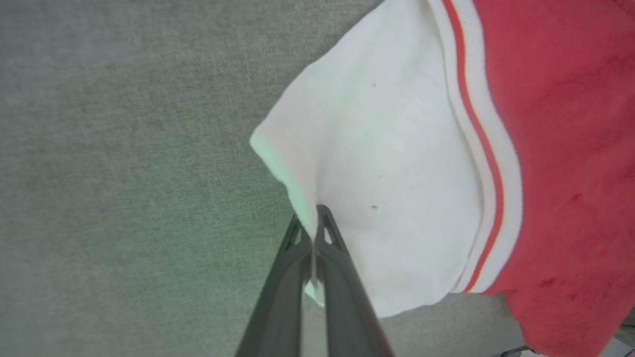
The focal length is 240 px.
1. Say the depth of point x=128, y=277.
4.3 in.
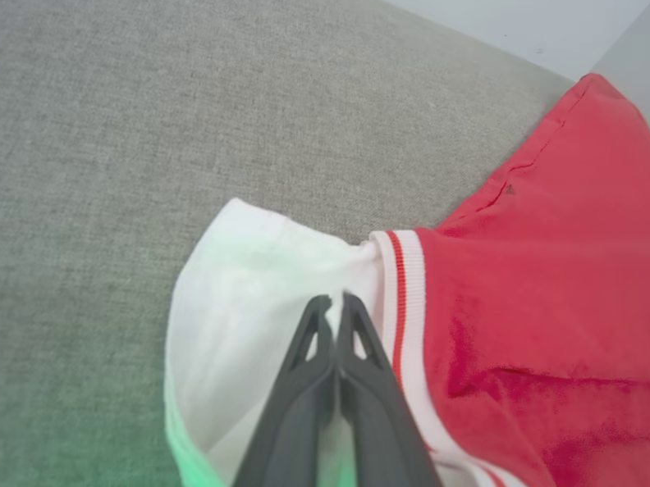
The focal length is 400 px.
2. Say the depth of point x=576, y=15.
21.0 in.
